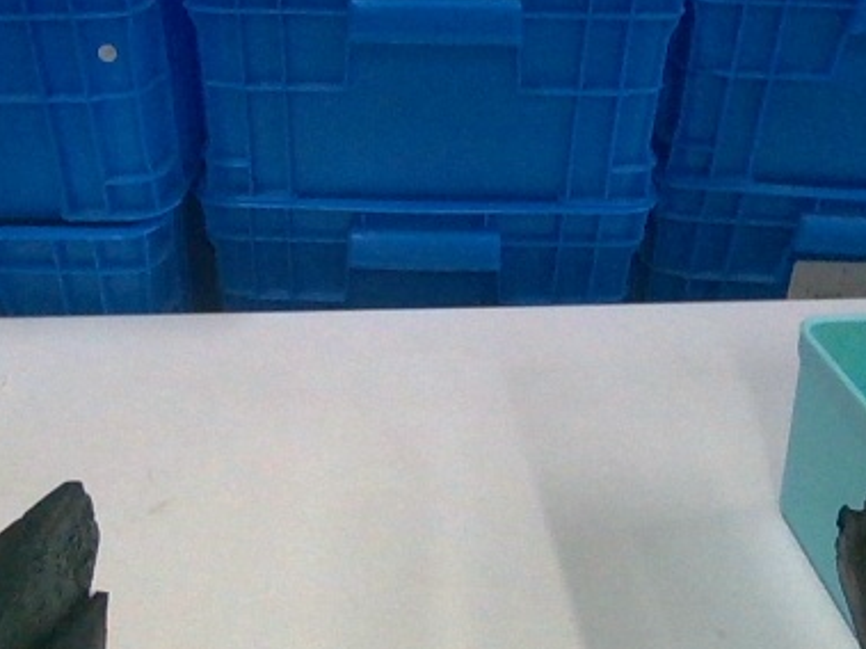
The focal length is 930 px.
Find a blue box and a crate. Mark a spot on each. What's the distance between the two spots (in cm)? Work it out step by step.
Blue box: pixel (311, 252), depth: about 64.2 cm
Crate: pixel (462, 74), depth: about 57.8 cm
Gap in the image plane: about 14.8 cm
Depth gap = 64.2 - 57.8 = 6.4 cm
Straight-line distance = sqrt(gap in the image plane^2 + depth gap^2) = sqrt(14.8^2 + 6.4^2) = 16.1 cm
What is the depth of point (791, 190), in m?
0.655
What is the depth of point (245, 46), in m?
0.570
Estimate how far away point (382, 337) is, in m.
0.575
